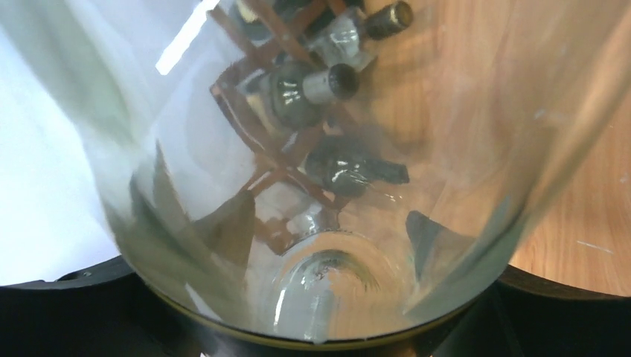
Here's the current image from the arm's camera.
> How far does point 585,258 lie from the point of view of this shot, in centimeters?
24.8 centimeters
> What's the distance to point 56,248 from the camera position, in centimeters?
48.8 centimeters
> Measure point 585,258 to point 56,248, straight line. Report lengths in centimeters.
66.1 centimeters
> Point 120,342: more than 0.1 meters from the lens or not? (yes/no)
no
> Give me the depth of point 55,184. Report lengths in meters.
0.480 meters
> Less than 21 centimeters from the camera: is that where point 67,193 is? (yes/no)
no
